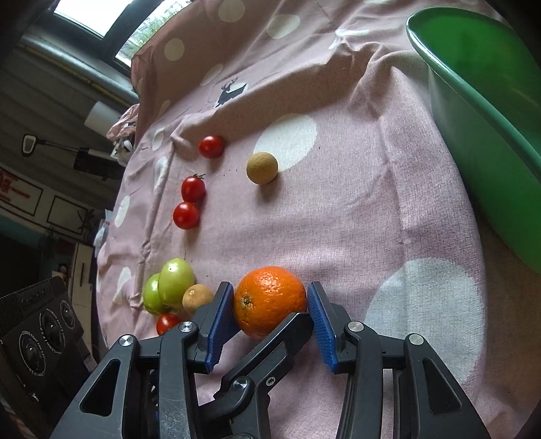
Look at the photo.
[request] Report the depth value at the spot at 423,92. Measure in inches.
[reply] about 3.9 inches
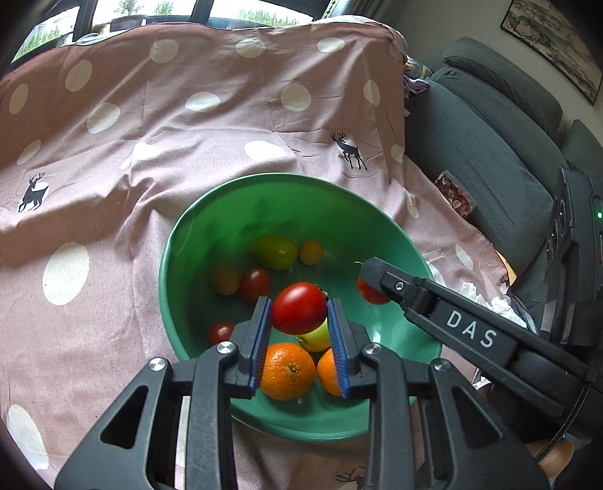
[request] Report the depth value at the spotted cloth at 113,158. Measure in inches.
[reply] about 9.0 inches
